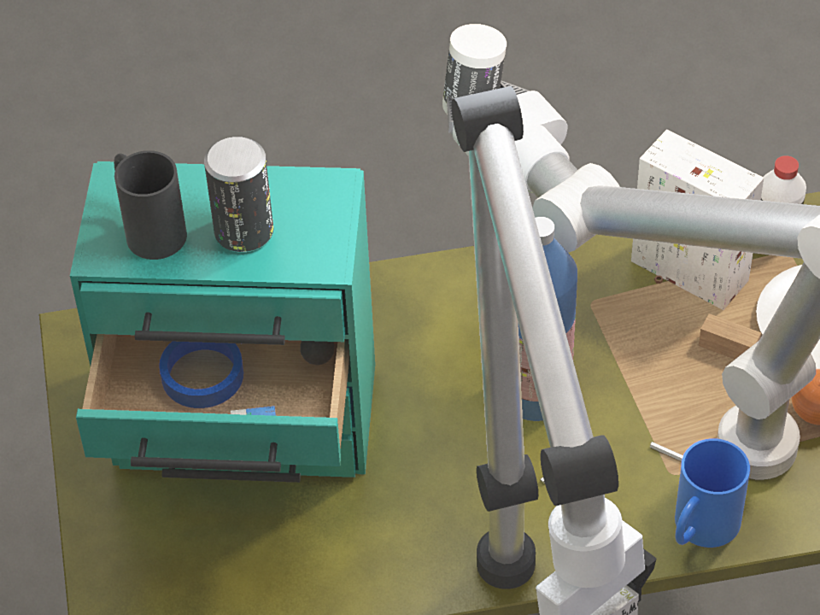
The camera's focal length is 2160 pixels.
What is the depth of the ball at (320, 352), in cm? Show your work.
True size ≈ 3.7 cm
Opposite edges: (301, 352), (333, 352)
Apparent size = 333 - 301 = 32 px
Distance = focal length × true size / apparent size = 2160 × 3.7 / 32 = 249.8 cm
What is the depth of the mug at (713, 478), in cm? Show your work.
True size ≈ 13.1 cm
Opposite edges: (705, 546), (719, 439)
Apparent size = √((719 - 705)² + (546 - 439)²) = 108 px
Distance = focal length × true size / apparent size = 2160 × 13.1 / 108 = 262.0 cm
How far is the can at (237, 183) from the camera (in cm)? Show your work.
True size ≈ 13.1 cm
Opposite edges: (231, 138), (248, 251)
Apparent size = √((248 - 231)² + (251 - 138)²) = 114 px
Distance = focal length × true size / apparent size = 2160 × 13.1 / 114 = 248.2 cm
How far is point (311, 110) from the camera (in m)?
3.876
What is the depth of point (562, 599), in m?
1.994
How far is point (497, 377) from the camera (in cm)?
226.4
